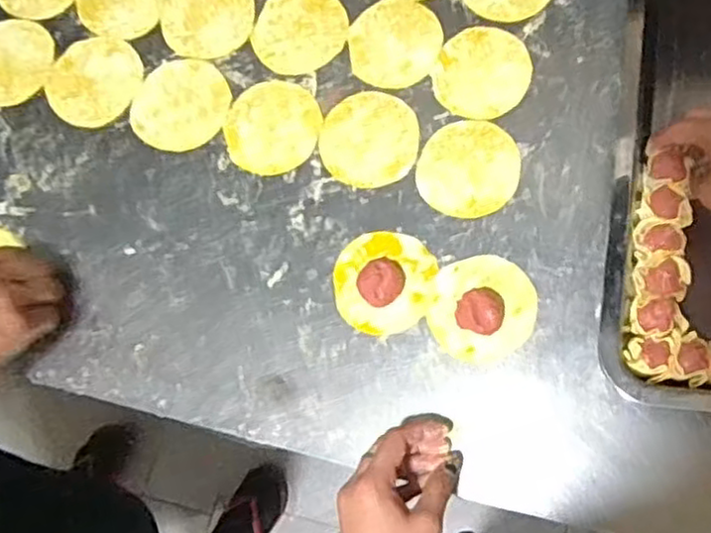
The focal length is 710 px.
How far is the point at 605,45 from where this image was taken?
0.569 meters

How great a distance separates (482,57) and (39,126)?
38.3cm

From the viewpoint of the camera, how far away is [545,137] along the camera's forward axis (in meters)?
0.565

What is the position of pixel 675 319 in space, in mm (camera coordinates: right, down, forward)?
(232, 38, 474)

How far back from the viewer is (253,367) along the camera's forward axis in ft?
1.857

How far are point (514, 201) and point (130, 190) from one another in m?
0.317

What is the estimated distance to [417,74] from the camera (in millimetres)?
608

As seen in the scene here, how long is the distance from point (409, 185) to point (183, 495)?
100.7 centimetres

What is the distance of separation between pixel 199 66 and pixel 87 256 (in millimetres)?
186

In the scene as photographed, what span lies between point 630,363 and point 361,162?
0.272 m

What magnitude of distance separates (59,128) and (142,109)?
74 millimetres

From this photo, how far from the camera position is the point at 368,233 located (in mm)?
576

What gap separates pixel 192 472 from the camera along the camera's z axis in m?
1.407

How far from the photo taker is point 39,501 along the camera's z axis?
92.6 cm

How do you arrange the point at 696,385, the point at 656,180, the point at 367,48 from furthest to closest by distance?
the point at 367,48 → the point at 656,180 → the point at 696,385

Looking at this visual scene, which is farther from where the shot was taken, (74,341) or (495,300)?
(74,341)

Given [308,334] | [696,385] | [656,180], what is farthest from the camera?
[308,334]

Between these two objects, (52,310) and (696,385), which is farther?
(52,310)

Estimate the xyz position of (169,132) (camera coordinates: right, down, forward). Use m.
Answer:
(-0.148, -0.111, 0.641)

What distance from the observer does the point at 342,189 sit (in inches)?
23.42

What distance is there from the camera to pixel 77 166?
65.3 centimetres

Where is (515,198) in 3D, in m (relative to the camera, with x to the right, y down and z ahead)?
(0.131, -0.054, 0.558)

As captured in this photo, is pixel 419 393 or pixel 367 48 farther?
pixel 367 48
